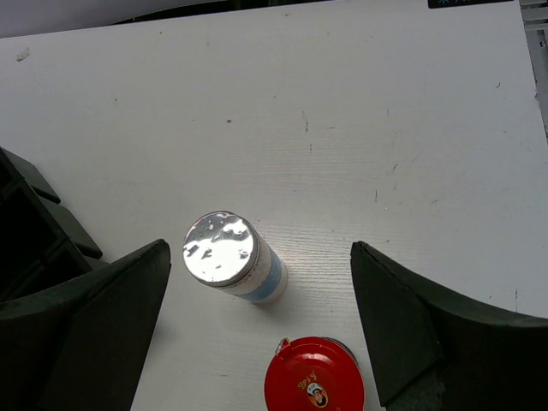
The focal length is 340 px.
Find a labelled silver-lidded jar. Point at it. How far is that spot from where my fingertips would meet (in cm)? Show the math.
Where the fingertips would meet: at (260, 247), depth ≈ 14.9 cm
Labelled silver-lidded jar: at (227, 256), depth ≈ 24.8 cm
Forward = object depth - fingertip depth = 24.8 - 14.9 = 9.9 cm
Right of the fingertips ≈ -2.8 cm
Down from the fingertips ≈ 1.7 cm
Distance = sqrt(forward^2 + right^2 + down^2) = sqrt(9.9^2 + (-2.8)^2 + 1.7^2) = 10.4 cm
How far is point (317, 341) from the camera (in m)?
0.23
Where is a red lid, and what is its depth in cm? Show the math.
Position in the image: (312, 374)
Opposite edges: (266, 373), (360, 373)
Size in pixels = 360 - 266 = 94 px
Actual size ≈ 6.1 cm
Distance = focal length * actual size / size in pixels = 340 * 6.1 / 94 = 22.1 cm
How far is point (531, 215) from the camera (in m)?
0.35
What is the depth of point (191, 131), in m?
0.48
